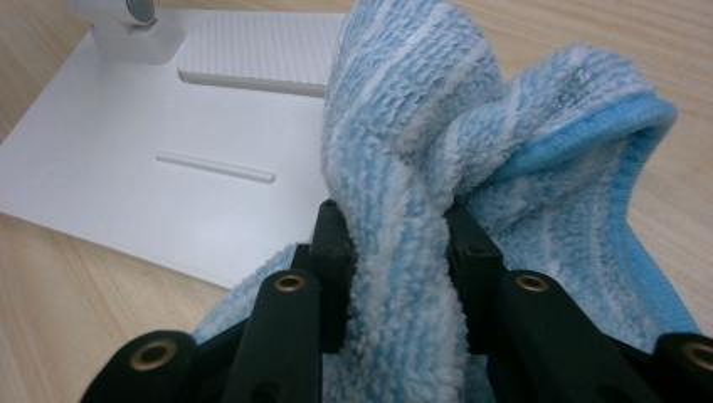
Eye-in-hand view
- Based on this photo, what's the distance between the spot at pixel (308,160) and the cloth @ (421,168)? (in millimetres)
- Approx. 70 mm.
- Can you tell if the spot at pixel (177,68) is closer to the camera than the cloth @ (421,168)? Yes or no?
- No.
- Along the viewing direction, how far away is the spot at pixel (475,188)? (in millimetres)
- Approx. 93 mm.
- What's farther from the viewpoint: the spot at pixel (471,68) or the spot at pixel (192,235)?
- The spot at pixel (192,235).
